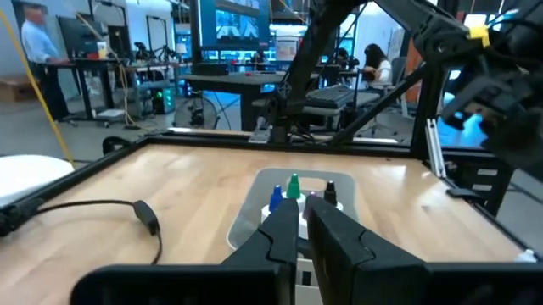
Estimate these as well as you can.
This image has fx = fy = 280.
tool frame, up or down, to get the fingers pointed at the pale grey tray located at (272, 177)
Down.

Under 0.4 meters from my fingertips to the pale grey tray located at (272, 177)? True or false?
True.

